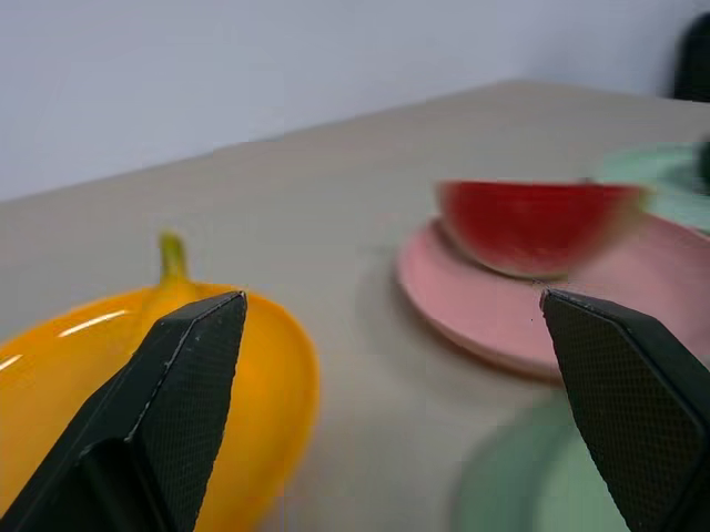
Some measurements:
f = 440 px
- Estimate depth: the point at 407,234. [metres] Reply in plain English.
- The distance from the camera to the point at 407,234 is 0.354 m.
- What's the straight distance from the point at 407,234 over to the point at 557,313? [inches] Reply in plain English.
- The point at 557,313 lies at a distance from the point at 407,234 of about 10.3 in.
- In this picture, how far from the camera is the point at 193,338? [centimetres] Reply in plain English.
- The depth of the point at 193,338 is 7.3 cm.
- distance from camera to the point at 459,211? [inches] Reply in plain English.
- From where the picture was taken, the point at 459,211 is about 11.5 in away.
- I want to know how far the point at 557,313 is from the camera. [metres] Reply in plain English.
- The depth of the point at 557,313 is 0.095 m.
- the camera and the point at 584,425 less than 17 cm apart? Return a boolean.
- true
